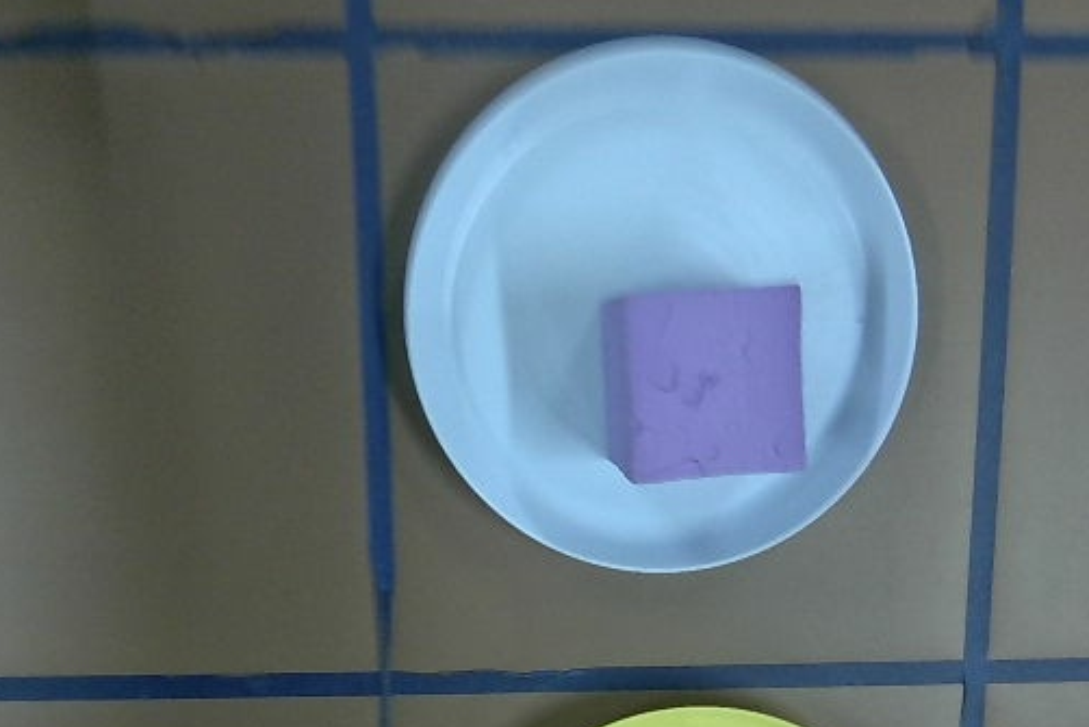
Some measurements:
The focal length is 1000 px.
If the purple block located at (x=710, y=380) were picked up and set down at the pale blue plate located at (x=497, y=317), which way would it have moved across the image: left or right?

left

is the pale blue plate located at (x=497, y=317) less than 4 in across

no

